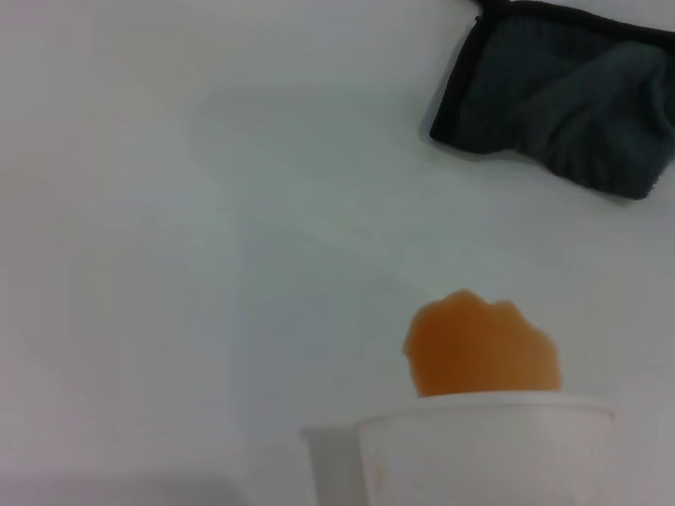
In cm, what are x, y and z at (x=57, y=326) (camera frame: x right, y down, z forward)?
(-9.4, 2.5, 23.1)

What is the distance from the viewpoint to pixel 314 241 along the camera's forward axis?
264 mm

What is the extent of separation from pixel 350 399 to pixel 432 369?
1.27 inches

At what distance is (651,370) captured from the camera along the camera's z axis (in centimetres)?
26.2

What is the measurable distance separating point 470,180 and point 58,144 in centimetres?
16.6

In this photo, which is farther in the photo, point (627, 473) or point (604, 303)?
point (604, 303)

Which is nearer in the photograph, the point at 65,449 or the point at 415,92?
the point at 65,449

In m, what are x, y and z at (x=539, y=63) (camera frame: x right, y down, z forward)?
(0.089, -0.084, 0.309)

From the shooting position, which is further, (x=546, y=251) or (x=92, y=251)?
(x=546, y=251)

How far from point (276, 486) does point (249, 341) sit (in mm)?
49

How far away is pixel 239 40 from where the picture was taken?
308 millimetres

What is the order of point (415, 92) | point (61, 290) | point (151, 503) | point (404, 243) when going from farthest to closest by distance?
point (415, 92) → point (404, 243) → point (61, 290) → point (151, 503)

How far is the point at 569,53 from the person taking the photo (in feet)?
1.03

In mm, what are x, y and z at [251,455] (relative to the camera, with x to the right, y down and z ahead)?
(-27, 65, 221)

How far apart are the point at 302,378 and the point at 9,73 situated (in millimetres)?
171

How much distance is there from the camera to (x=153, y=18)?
0.30m

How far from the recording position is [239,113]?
288 millimetres

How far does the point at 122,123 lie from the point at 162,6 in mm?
69

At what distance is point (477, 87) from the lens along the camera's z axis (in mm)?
300

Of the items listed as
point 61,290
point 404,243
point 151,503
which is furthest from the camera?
point 404,243

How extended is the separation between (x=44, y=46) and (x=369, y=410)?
199 millimetres

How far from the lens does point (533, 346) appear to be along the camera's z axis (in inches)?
10.16

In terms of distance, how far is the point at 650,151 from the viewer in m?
0.29
